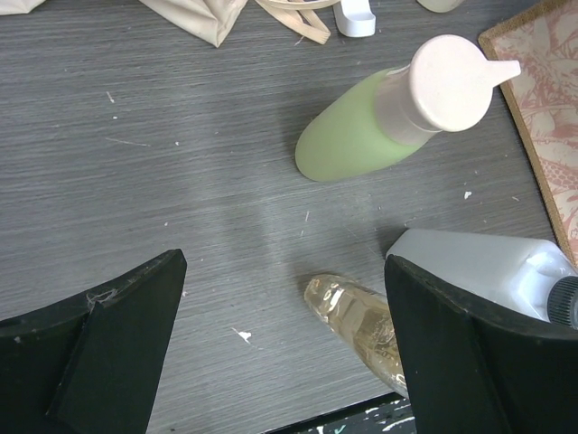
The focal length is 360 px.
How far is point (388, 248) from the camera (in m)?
0.369
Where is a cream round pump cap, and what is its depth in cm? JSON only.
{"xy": [454, 79], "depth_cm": 17.4}
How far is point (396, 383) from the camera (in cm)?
20.5
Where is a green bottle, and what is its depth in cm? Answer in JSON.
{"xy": [390, 113], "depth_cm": 19.5}
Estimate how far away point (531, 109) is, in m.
0.393
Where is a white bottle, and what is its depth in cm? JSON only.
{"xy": [525, 275], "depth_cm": 21.4}
